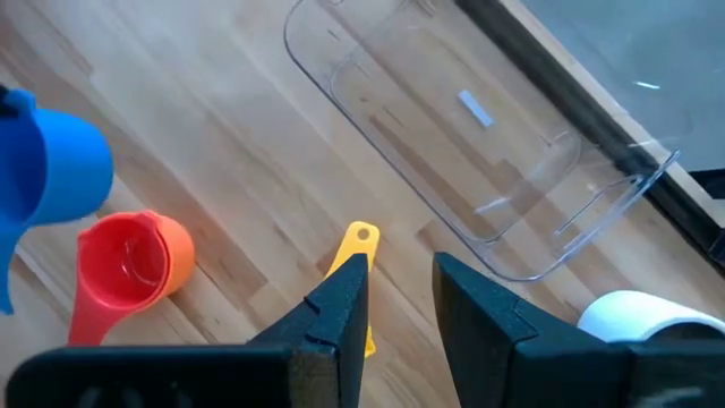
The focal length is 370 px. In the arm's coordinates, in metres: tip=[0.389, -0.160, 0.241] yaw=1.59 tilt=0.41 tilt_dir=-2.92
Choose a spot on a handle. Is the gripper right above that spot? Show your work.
Handle: pixel (360, 239)
Where the gripper would land: (403, 234)
Gap right in the image ≈ -0.038 m
Gap up in the image ≈ -0.004 m
Image right, in the arm's axes = (cos(yaw), sin(yaw)) = (cos(1.59), sin(1.59)) = (-0.019, 1.000)
Image up, in the arm's axes = (-sin(yaw), cos(yaw)) = (-1.000, -0.019)
Move = gap right × image right + gap up × image up = -0.038 × (-0.019, 1.000) + (-0.004) × (-1.000, -0.019) = (0.005, -0.038) m
Goal = tip + move = (0.389, -0.160) + (0.005, -0.038) = (0.394, -0.198) m
Length of the move = √(0.005² + (-0.038)²) = 0.038 m
Lined up (within 0.02 m)? 0.038 ≥ 0.02, so no
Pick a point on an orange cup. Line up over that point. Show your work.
Orange cup: pixel (137, 247)
Where the gripper would land: (403, 234)
Gap right in the image ≈ -0.259 m
Gap up in the image ≈ -0.015 m
Image right, in the arm's axes = (cos(yaw), sin(yaw)) = (cos(1.59), sin(1.59)) = (-0.019, 1.000)
Image up, in the arm's axes = (-sin(yaw), cos(yaw)) = (-1.000, -0.019)
Move = gap right × image right + gap up × image up = -0.259 × (-0.019, 1.000) + (-0.015) × (-1.000, -0.019) = (0.020, -0.259) m
Goal = tip + move = (0.389, -0.160) + (0.020, -0.259) = (0.409, -0.419) m
Length of the move = √(0.020² + (-0.259)²) = 0.260 m
Lined up before moving (within 0.02 m)? 0.260 ≥ 0.02, so no
